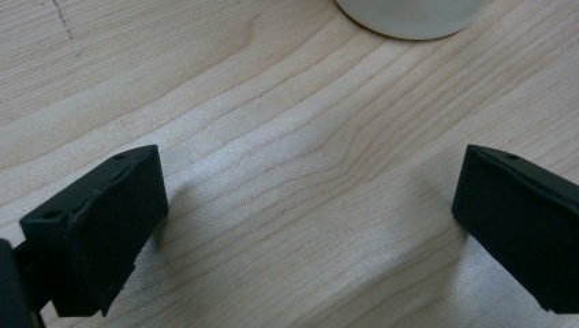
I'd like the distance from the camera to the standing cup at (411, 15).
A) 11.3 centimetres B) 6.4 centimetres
A)
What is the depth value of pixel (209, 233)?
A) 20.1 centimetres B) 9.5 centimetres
B)
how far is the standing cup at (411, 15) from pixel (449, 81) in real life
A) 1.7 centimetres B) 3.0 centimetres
B)
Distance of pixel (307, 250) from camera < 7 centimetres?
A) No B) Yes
A)
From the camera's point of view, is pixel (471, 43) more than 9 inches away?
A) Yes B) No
B)
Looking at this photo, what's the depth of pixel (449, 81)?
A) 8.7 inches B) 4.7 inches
B)
